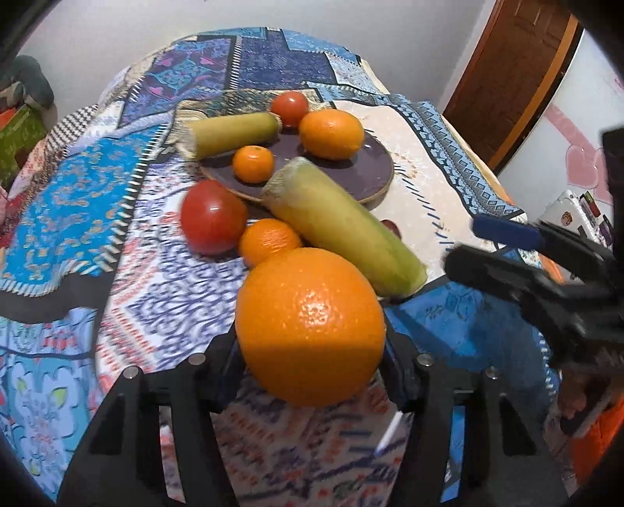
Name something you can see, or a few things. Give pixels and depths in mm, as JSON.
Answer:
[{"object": "small mandarin", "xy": [254, 164], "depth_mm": 178}, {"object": "tomato", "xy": [289, 107], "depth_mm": 238}, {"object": "dark round plate", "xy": [351, 171], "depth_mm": 228}]

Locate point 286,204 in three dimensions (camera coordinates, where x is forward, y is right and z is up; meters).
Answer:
(0.128, -0.014, 0.025)

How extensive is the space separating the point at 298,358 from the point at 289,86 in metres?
0.451

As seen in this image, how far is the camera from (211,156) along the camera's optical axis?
19.3cm

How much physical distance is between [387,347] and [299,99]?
27.0 centimetres

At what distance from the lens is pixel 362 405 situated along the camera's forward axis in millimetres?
103

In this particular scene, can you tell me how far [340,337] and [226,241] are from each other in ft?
0.307

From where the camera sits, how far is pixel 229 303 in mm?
130

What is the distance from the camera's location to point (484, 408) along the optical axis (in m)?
0.047

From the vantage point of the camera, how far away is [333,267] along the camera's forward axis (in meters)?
0.088

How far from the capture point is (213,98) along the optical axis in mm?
283

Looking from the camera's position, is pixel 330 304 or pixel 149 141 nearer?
pixel 330 304

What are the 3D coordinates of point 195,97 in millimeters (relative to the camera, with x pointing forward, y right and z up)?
(286, -184, 243)

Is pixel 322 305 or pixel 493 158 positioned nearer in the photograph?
pixel 322 305

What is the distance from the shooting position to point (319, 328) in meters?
0.075

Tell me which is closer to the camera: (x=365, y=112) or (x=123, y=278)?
(x=123, y=278)

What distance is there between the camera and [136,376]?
5.7 cm

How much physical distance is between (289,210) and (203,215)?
51 millimetres
